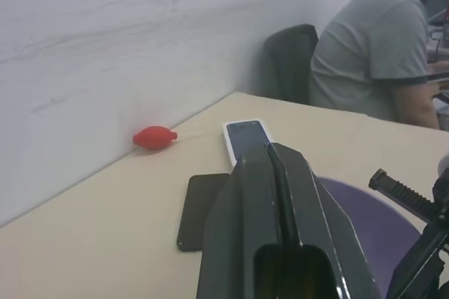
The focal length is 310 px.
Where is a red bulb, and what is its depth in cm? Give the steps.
Pixel: (154, 137)
Opposite edges: (133, 138), (176, 138)
Size in the image = 176 - 133 = 43 px
True size ~ 8.5 cm
Depth = focal length * true size / size in the image = 310 * 8.5 / 43 = 61.3 cm
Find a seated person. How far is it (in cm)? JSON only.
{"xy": [377, 48], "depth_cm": 82.1}
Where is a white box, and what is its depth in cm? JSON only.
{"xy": [247, 140], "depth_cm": 61.2}
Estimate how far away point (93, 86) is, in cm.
52.7
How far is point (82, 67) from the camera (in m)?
0.505
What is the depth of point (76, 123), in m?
0.513
